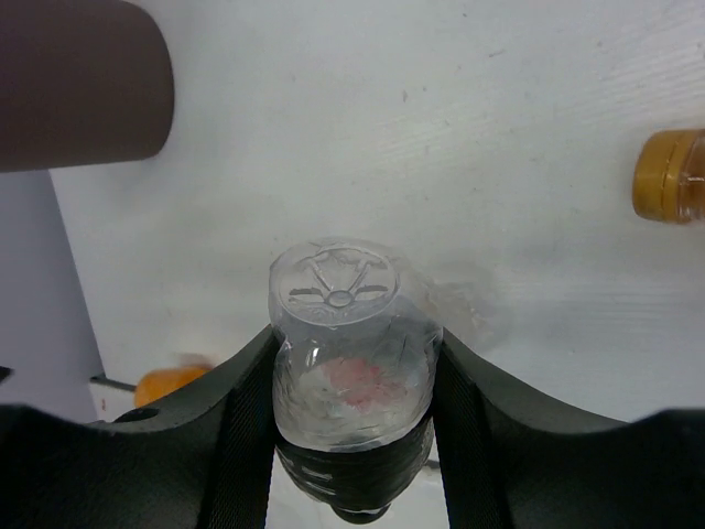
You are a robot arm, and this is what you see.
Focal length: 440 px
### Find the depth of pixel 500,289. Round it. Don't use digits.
twenty-seven centimetres

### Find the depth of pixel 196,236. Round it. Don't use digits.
forty-six centimetres

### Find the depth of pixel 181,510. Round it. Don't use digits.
six centimetres

